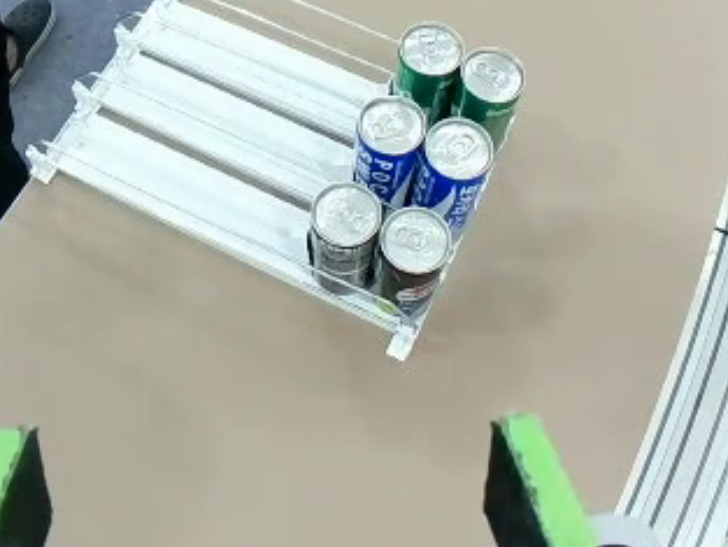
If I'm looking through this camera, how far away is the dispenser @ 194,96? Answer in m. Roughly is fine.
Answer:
The depth of the dispenser @ 194,96 is 0.76 metres.
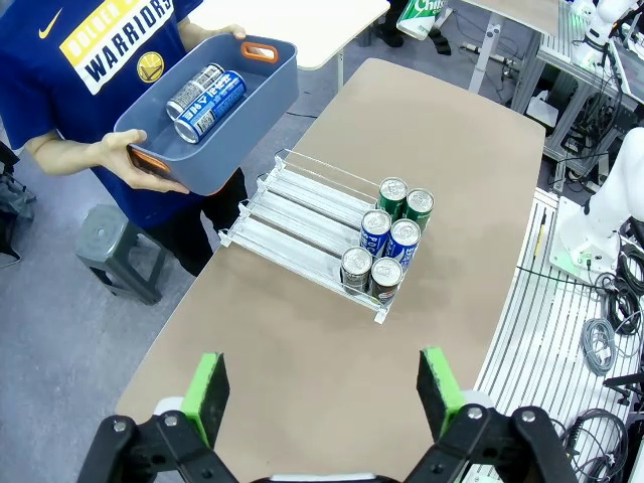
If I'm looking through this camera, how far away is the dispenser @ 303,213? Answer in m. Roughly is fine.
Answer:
The depth of the dispenser @ 303,213 is 0.78 metres.
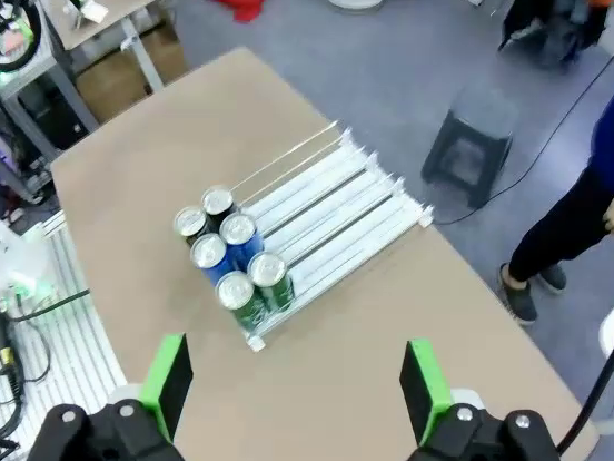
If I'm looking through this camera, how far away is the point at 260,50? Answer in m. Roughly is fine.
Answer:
The depth of the point at 260,50 is 2.28 metres.
